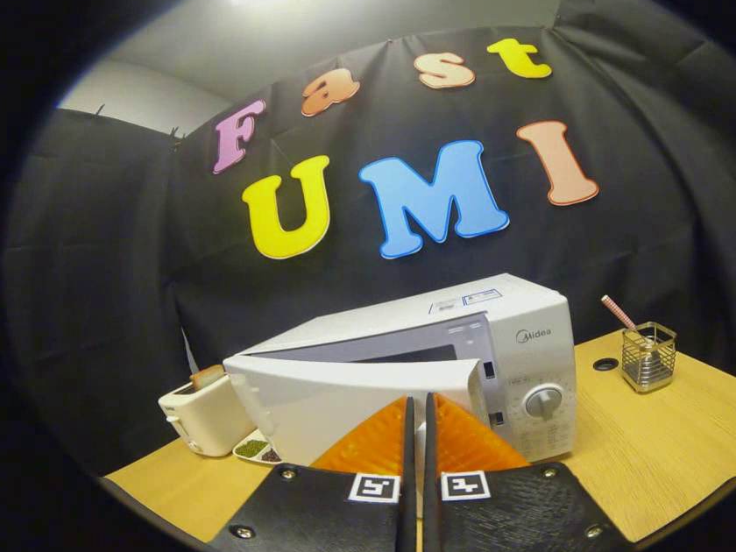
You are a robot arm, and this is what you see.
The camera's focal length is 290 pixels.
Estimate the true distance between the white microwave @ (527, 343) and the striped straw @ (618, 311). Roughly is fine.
Best guess: 29 centimetres.
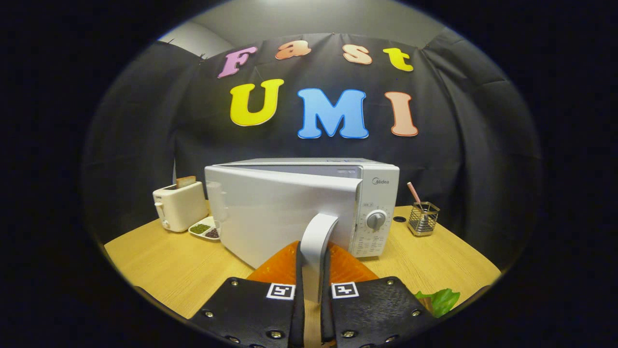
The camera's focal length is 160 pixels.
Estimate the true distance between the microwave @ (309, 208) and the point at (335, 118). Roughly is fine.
Best guess: 64 centimetres.
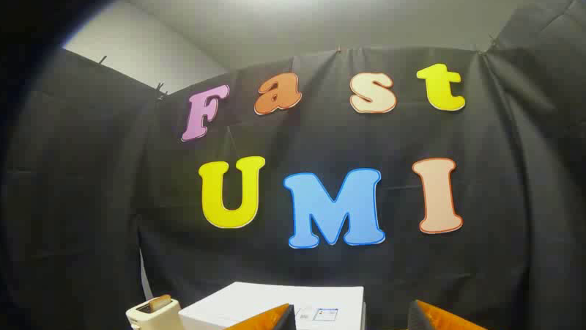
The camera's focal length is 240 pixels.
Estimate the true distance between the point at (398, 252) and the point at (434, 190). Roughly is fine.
Best guess: 27 centimetres.
